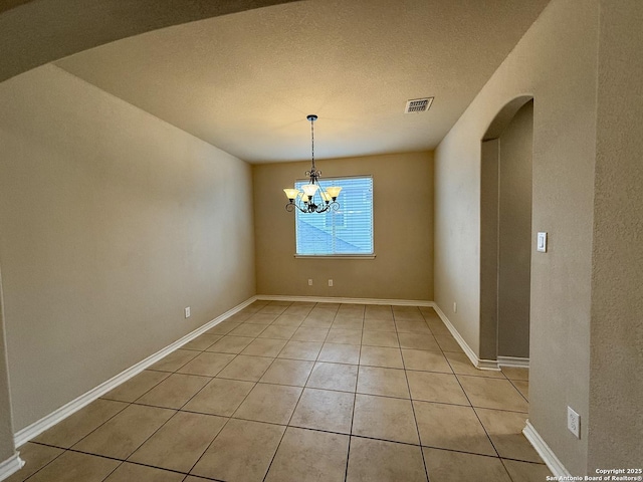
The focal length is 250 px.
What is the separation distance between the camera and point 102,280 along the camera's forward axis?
217 cm

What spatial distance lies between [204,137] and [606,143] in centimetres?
371

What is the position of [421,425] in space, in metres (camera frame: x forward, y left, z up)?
(1.72, -0.69, -1.27)

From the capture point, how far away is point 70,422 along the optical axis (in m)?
1.82

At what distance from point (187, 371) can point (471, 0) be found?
3527 mm

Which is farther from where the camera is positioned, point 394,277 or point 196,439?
point 394,277

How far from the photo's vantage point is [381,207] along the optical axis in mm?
4434

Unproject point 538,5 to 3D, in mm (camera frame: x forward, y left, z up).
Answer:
(1388, -1200, 1305)

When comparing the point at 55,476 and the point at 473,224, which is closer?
the point at 55,476

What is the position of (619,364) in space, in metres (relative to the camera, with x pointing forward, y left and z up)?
(1.00, -1.19, -0.49)

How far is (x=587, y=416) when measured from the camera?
3.72 ft

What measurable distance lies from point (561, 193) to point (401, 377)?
1872 millimetres

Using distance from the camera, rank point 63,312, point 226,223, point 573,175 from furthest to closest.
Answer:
point 226,223 → point 63,312 → point 573,175

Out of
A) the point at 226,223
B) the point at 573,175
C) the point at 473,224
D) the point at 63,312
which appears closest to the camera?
the point at 573,175

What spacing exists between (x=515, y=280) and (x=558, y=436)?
1.32 meters

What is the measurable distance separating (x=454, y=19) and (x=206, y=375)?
3.33 metres

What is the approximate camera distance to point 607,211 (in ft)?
3.40

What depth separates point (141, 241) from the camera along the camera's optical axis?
2553 mm

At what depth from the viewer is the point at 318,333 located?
3.29 meters

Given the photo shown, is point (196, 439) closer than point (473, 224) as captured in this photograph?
Yes

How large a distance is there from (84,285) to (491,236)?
3.54 metres

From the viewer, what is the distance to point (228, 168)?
4098 millimetres

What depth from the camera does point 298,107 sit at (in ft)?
8.34
